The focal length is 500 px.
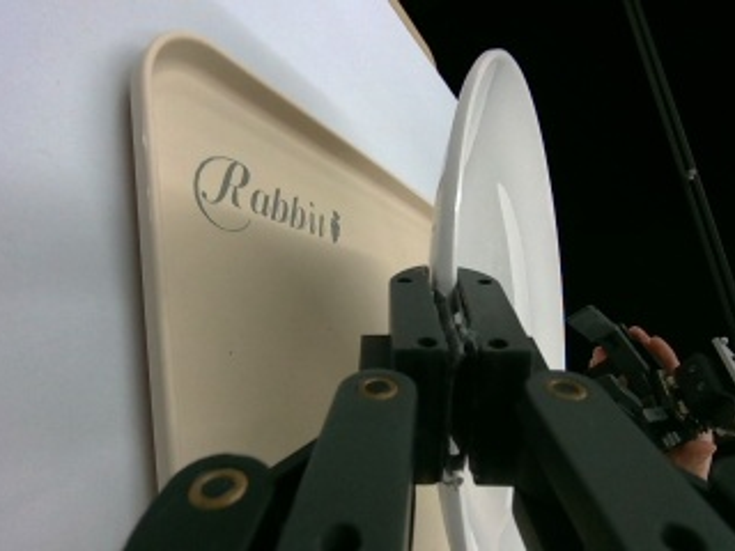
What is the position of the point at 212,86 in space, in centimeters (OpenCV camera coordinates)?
(-6.3, -7.7, 20.7)

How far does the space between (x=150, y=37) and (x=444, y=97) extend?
0.527 meters

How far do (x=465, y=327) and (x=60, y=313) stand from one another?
10.3 cm

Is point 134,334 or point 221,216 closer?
point 134,334

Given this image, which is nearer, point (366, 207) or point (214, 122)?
point (214, 122)

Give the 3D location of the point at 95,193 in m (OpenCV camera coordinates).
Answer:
(-0.078, -0.024, 0.149)

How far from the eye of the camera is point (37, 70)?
0.142m

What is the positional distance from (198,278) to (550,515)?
14.0 cm

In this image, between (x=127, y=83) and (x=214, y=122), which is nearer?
(x=127, y=83)

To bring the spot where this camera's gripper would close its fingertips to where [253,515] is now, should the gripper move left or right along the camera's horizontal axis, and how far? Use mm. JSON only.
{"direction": "left", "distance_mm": 29}

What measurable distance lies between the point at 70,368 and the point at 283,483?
94 millimetres

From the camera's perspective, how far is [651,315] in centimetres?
110.5

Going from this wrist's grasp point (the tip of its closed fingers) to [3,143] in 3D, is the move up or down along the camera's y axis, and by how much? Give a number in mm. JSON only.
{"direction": "up", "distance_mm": 40}

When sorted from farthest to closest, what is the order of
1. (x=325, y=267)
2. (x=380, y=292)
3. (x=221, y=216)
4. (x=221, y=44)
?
(x=380, y=292), (x=325, y=267), (x=221, y=44), (x=221, y=216)

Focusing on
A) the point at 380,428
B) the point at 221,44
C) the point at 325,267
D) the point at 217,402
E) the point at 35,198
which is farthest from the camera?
the point at 325,267

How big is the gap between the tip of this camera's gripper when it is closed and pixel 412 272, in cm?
3.2

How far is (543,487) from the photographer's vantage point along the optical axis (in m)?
0.069

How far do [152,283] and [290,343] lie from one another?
0.077 metres

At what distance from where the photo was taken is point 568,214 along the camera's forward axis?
1.175 metres

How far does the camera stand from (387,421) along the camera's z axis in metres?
0.064

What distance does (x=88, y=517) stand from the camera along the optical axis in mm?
124

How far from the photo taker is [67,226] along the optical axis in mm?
139

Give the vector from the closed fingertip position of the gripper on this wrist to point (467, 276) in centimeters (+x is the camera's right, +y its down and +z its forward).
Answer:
(1.0, -0.7, 1.9)

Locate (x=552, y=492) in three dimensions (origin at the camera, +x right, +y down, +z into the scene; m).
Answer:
(0.026, 0.030, 0.067)

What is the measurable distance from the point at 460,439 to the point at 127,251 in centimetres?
11.5

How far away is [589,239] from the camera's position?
1.159m

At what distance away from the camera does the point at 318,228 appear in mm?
261
